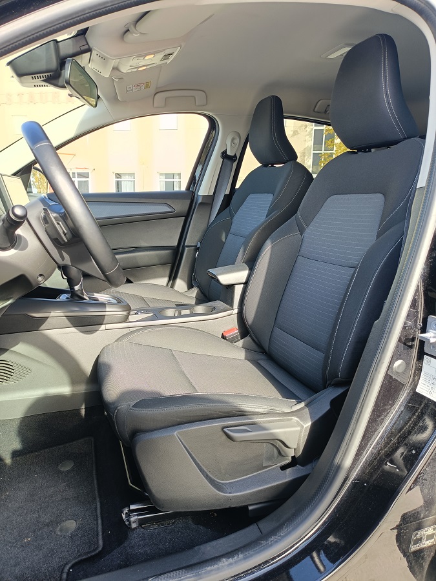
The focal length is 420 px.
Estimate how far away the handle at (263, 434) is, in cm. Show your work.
Opposite edges: (223, 428), (294, 450)
Physical size ≈ 14.4 cm
Size in the image = √((294 − 223)² + (450 − 428)²) = 74 px
Distance from the camera = focal length × physical size ÷ size in the image = 420 × 14.4 ÷ 74 = 81.7 cm
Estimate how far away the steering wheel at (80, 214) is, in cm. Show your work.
Opposite edges: (26, 122), (120, 286)
Physical size ≈ 38.6 cm
Size in the image = √((120 − 26)² + (286 − 122)²) = 189 px
Distance from the camera = focal length × physical size ÷ size in the image = 420 × 38.6 ÷ 189 = 85.8 cm
